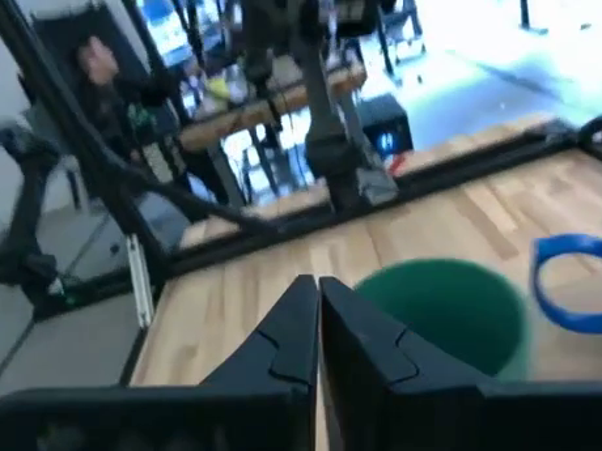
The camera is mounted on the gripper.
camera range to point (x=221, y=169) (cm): 193
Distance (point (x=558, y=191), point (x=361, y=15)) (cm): 39
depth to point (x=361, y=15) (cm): 44
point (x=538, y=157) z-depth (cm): 70
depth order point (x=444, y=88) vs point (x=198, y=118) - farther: point (x=444, y=88)
